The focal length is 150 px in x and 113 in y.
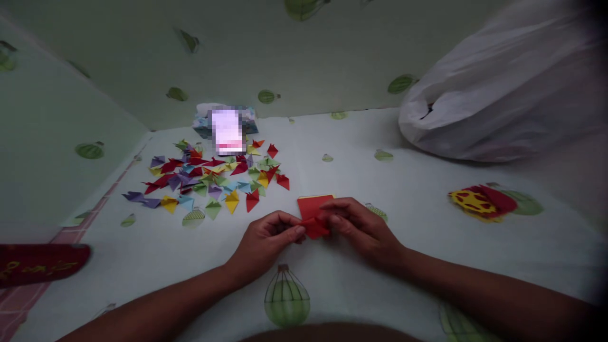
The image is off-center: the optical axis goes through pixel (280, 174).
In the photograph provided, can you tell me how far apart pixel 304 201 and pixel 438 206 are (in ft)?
0.82

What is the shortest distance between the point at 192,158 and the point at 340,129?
43.5 cm

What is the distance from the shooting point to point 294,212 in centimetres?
28.1

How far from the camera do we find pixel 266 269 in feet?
0.63

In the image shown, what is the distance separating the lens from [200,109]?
0.41 meters

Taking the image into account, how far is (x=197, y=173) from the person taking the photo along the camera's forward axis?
1.194 ft

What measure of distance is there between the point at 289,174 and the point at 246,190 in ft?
0.36

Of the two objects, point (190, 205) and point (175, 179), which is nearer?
point (190, 205)

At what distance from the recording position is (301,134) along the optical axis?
441 mm

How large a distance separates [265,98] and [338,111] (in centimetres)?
25.3

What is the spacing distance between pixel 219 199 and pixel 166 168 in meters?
0.20

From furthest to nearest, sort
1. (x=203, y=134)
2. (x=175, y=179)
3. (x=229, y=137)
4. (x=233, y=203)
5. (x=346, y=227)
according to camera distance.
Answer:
1. (x=203, y=134)
2. (x=229, y=137)
3. (x=175, y=179)
4. (x=233, y=203)
5. (x=346, y=227)

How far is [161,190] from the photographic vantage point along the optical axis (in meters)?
0.34

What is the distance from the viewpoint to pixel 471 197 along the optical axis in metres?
0.28

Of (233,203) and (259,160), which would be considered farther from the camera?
(259,160)

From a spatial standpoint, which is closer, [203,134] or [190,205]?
[190,205]

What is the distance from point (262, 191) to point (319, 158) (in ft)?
0.58

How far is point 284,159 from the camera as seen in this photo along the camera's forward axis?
379mm

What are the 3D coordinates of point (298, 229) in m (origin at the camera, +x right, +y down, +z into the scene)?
(0.025, 0.104, 0.209)

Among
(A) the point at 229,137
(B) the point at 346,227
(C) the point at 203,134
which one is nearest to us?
(B) the point at 346,227

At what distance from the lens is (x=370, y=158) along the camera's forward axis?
1.181 feet

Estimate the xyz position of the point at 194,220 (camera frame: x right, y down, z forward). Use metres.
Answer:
(-0.170, 0.120, 0.291)

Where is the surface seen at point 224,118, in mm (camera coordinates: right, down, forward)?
(-149, -194, 391)
